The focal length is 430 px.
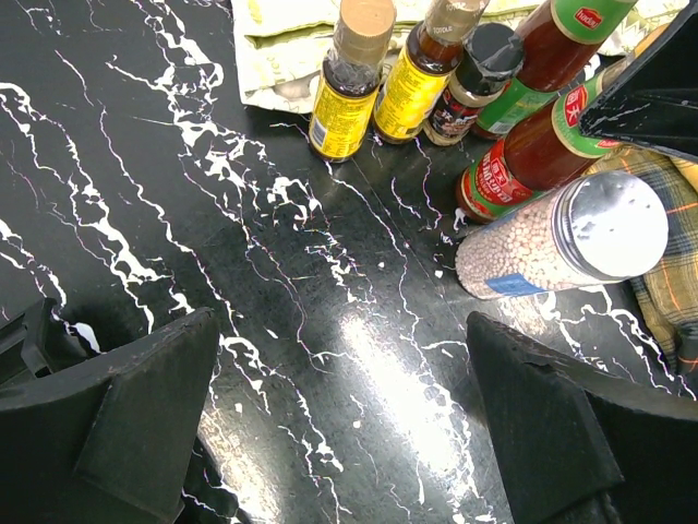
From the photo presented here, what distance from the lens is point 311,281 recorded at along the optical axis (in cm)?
33.7

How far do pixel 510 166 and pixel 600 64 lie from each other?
0.223 m

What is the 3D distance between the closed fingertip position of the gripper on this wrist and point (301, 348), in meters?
0.189

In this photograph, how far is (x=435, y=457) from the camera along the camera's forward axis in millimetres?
332

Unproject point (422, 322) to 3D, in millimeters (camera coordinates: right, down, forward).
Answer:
(58, 46, 345)

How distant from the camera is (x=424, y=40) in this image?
0.247 m

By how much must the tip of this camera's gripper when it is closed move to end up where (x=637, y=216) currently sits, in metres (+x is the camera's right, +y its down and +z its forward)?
(0.148, -0.044, 0.065)

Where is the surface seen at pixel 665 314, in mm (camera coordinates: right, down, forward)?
(265, 41, 353)

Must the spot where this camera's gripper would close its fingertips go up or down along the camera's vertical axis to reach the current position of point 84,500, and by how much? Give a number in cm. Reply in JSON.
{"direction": "down", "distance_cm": 2.2}

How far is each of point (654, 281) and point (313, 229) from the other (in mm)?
290

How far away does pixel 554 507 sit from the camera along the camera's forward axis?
0.088 m

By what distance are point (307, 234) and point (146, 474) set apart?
25.7 cm

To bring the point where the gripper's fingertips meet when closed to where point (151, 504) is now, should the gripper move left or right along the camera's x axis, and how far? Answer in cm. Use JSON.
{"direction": "left", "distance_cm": 4.4}

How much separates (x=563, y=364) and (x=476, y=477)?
0.283 metres

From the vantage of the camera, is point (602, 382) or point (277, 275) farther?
point (277, 275)

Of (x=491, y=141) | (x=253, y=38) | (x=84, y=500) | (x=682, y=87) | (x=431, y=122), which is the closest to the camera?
(x=84, y=500)

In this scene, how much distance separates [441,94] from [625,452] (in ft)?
0.893

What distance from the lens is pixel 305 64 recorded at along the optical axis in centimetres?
32.3

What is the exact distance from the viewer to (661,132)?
18.9cm

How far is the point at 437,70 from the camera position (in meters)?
0.261

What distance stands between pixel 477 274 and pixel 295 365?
0.154 metres

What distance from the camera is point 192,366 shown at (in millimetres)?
122

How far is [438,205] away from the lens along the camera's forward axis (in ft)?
1.184

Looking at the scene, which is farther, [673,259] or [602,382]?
[673,259]

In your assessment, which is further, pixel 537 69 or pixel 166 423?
pixel 537 69

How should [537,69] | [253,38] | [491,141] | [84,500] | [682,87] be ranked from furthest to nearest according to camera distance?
[491,141] > [253,38] > [537,69] > [682,87] > [84,500]

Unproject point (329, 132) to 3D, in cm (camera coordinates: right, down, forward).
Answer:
(-1.5, -9.4, 30.0)
